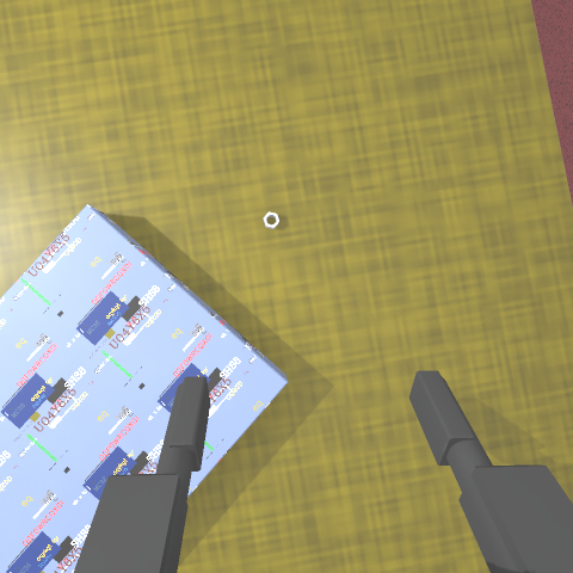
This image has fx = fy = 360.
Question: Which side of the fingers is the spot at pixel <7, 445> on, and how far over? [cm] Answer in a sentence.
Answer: The side offset from the fingertips to the spot at pixel <7, 445> works out to 16.8 cm to the left.

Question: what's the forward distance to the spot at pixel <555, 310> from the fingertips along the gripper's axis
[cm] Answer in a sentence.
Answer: For the fingertips to be even with the spot at pixel <555, 310>, the arm must advance 10.0 cm.

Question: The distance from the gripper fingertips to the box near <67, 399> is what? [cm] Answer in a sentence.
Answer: The Euclidean distance from the gripper fingertips to the box near <67, 399> is 15.6 cm.

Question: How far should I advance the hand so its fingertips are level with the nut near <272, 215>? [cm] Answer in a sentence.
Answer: The axial distance from the jaws to the nut near <272, 215> is 13.2 cm.

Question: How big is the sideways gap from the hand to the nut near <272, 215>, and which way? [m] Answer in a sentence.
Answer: Measured left/right from the fingertips, the nut near <272, 215> sits 0.011 m to the left.

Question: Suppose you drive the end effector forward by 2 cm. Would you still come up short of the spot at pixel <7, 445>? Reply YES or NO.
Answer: YES.

